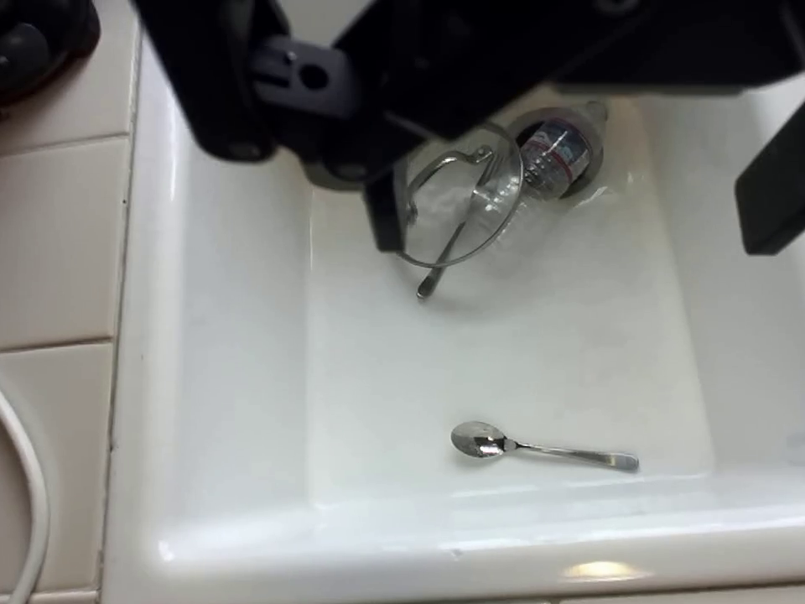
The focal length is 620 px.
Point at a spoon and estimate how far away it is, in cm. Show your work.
Position in the image: (542, 450)
Endpoints: (451, 434), (636, 471)
Apparent size = √((636 − 451)² + (471 − 434)²) = 189 px
Real size ≈ 9.4 cm
Distance = focal length × real size ÷ apparent size = 620 × 9.4 ÷ 189 = 30.8 cm
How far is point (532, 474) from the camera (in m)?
0.311
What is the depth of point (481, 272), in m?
0.346
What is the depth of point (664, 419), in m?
0.306
